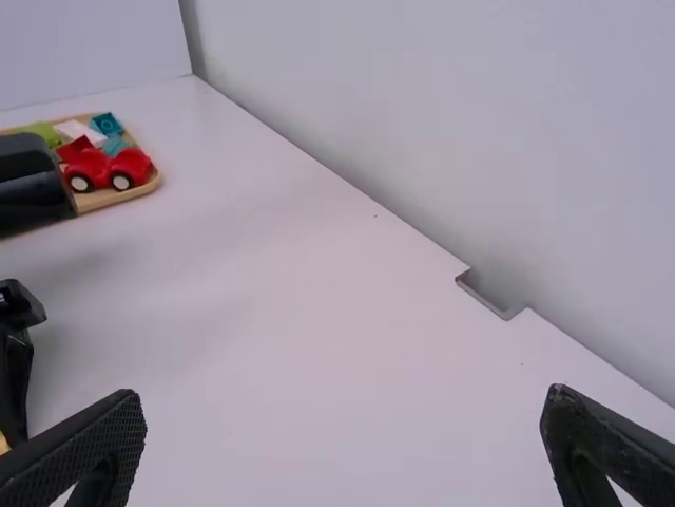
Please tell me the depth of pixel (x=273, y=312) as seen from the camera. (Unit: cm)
37.0 cm
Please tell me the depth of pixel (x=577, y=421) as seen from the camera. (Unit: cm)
8.1 cm
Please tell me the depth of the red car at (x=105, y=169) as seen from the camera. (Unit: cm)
50.0 cm
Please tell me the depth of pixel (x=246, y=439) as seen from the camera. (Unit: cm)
28.1 cm
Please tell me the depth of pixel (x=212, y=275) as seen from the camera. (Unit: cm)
40.4 cm
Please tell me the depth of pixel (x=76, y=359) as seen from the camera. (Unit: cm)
32.5 cm
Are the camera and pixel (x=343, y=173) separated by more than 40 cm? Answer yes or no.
Yes
